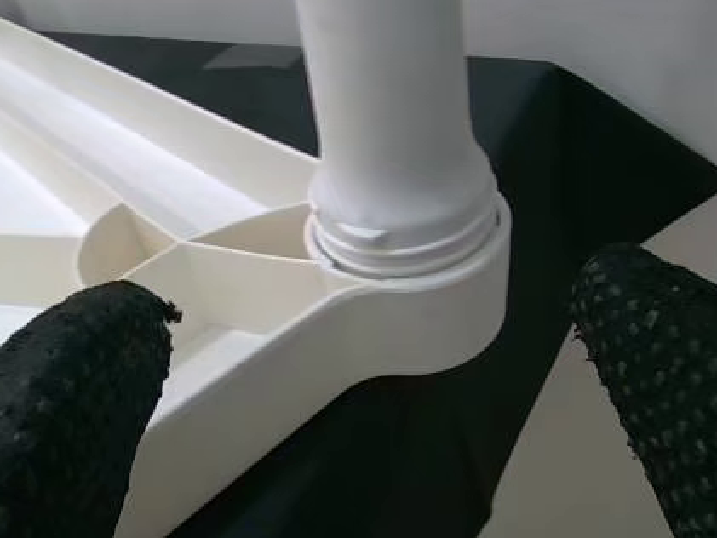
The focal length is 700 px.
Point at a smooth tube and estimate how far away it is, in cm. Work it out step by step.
Position in the image: (404, 206)
Endpoints: (307, 58), (463, 41)
Span in the image = √((463 - 307)² + (58 - 41)²) = 157 px
Actual span ≈ 4.0 cm
Distance from the camera = focal length · actual span / span in the image = 700 · 4.0 / 157 = 17.8 cm
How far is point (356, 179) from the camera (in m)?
0.190
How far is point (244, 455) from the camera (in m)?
0.174
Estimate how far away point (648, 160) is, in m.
0.349
